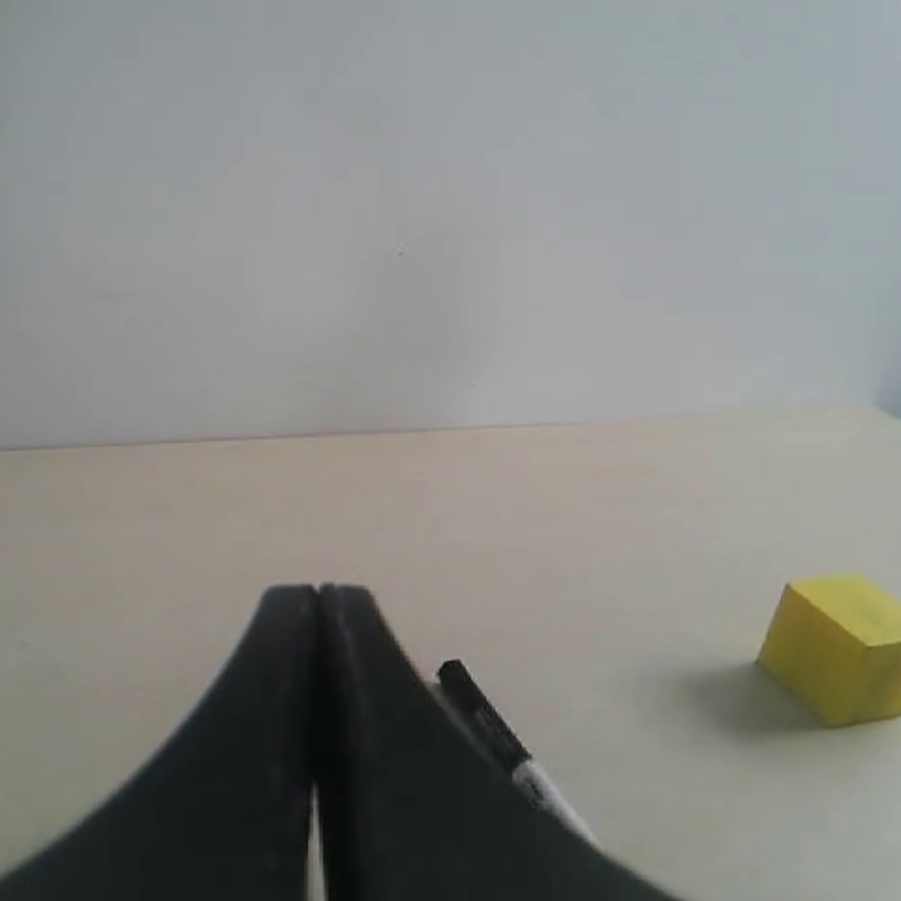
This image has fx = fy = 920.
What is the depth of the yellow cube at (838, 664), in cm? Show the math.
Actual size ≈ 8.9 cm
Endpoints: (816, 716), (874, 584)
Apparent size = √((874 − 816)² + (716 − 584)²) = 144 px
Distance from the camera = focal length × actual size / apparent size = 920 × 8.9 / 144 = 56.9 cm
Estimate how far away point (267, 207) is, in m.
0.686
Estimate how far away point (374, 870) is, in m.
0.061
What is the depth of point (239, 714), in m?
0.084
